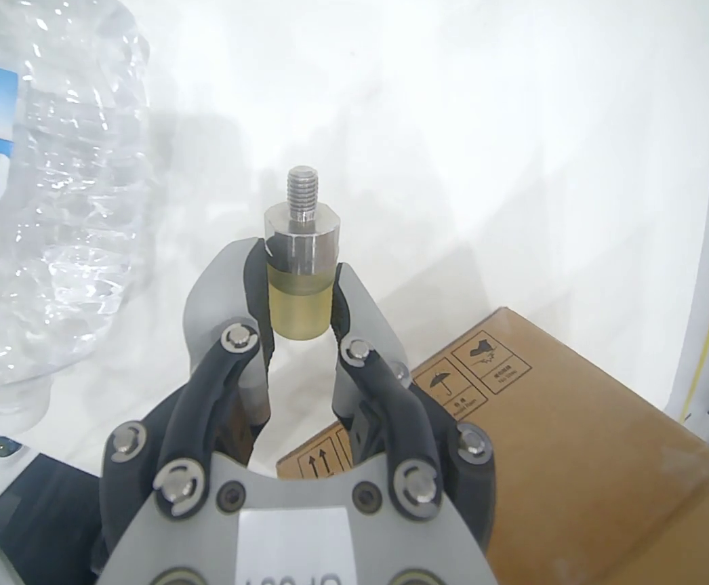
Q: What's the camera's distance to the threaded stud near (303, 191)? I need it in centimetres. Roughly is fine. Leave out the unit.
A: 9
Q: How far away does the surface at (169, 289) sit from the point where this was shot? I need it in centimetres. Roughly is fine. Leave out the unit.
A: 17
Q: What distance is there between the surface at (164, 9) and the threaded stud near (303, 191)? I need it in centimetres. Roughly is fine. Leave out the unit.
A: 10
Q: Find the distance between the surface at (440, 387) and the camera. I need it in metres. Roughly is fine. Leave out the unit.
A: 0.26
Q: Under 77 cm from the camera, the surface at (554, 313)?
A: Yes
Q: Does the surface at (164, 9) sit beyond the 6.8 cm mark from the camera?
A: Yes
